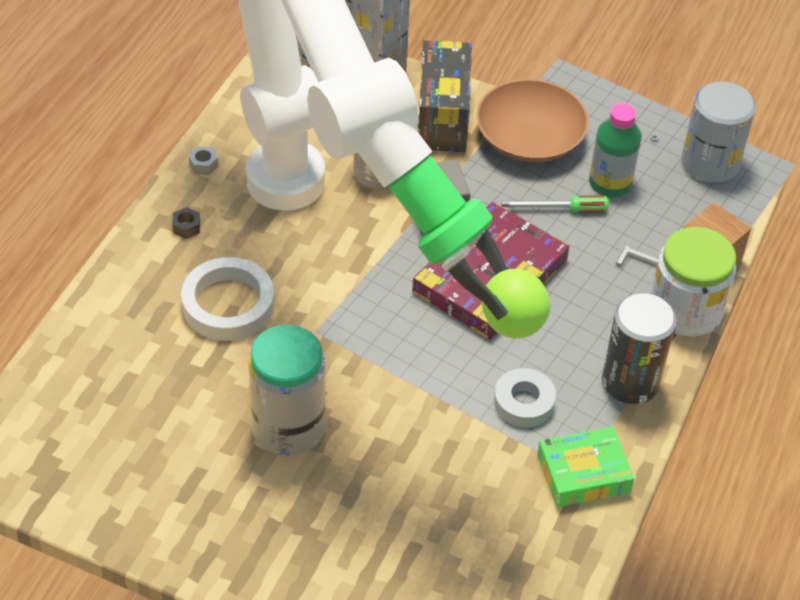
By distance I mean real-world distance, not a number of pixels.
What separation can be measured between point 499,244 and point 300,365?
1.202 feet

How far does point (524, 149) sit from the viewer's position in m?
2.120

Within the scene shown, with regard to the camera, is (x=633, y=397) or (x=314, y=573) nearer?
(x=314, y=573)

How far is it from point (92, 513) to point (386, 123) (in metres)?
0.541

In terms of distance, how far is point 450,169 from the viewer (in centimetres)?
201.7

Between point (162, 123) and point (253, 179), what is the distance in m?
1.446

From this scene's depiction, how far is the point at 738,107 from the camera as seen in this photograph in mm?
2029

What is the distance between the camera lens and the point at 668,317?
1.800 meters

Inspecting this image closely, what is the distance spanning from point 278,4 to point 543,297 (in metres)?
0.527

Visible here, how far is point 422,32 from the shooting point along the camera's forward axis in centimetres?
363.3

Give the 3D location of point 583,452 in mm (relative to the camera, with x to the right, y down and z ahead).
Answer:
(196, 163, 1798)

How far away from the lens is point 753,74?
358.3 cm

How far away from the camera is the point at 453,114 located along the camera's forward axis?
2.069 metres

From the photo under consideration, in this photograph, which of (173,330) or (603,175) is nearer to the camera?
(173,330)

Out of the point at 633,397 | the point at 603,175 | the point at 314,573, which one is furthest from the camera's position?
the point at 603,175

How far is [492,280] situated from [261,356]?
0.934 ft

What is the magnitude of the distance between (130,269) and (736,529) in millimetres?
1317

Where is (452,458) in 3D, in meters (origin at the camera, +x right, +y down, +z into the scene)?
(0.057, 0.172, 1.822)

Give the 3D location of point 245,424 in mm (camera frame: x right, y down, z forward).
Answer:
(-169, 136, 1841)

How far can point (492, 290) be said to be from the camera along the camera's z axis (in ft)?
5.144

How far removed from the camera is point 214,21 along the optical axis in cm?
363.3

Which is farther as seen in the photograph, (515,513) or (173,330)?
(173,330)

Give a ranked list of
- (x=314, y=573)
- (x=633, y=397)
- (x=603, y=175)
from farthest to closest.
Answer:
1. (x=603, y=175)
2. (x=633, y=397)
3. (x=314, y=573)
